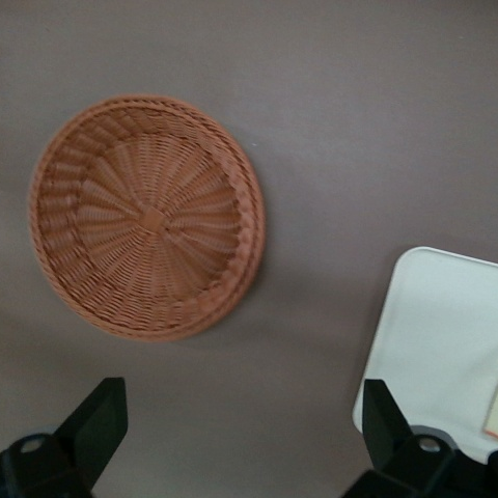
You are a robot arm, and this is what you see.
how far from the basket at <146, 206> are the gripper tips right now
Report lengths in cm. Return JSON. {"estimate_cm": 39.9}
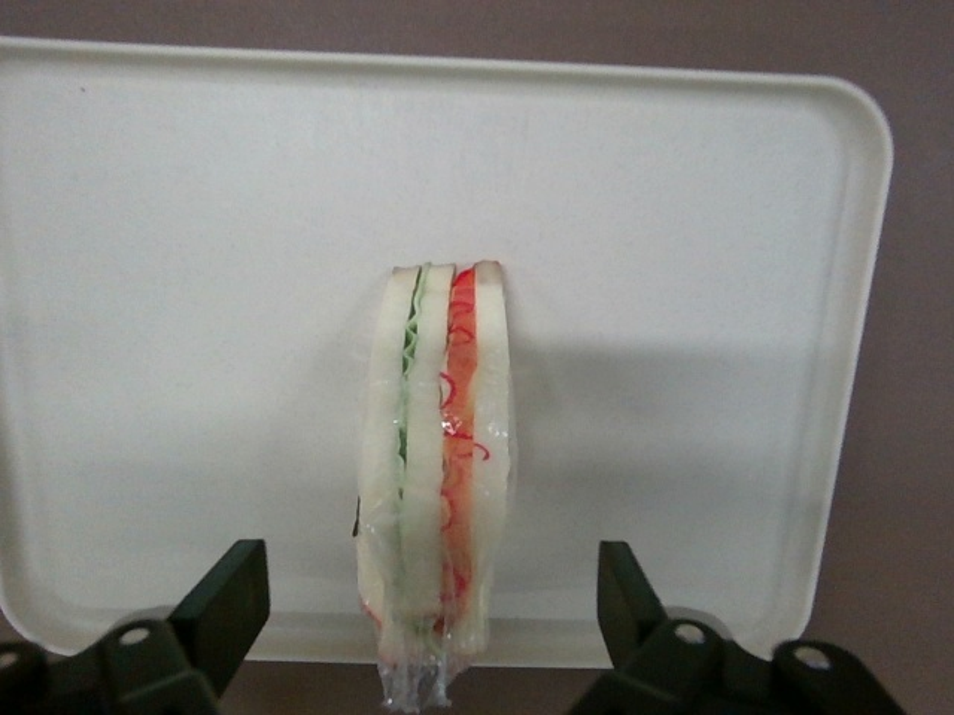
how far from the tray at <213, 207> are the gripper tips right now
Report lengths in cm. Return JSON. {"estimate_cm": 16.7}
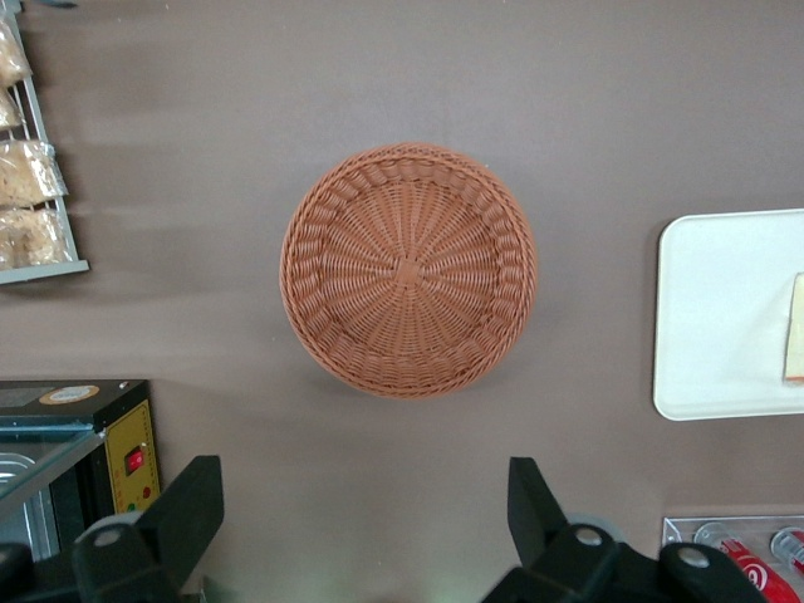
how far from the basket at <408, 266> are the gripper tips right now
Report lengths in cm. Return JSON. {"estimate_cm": 44.2}
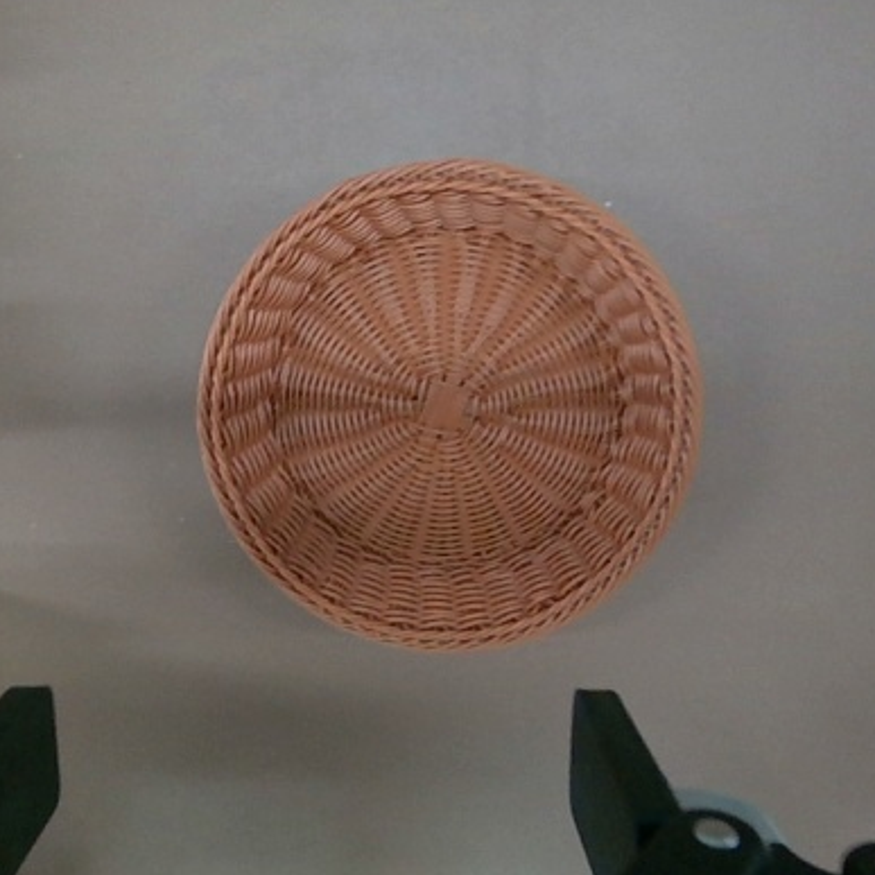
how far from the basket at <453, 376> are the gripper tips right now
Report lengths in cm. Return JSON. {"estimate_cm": 39.4}
